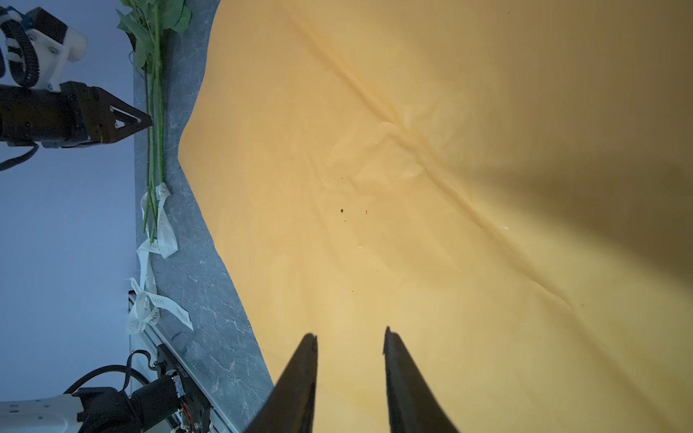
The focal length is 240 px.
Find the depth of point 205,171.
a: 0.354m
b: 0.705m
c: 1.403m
a: 0.354m
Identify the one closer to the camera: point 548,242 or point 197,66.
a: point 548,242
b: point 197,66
a: point 548,242
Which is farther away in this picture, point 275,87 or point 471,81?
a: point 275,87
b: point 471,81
a: point 275,87
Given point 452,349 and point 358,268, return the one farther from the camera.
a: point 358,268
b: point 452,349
a: point 358,268
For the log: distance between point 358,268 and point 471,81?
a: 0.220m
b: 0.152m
b: 0.152m
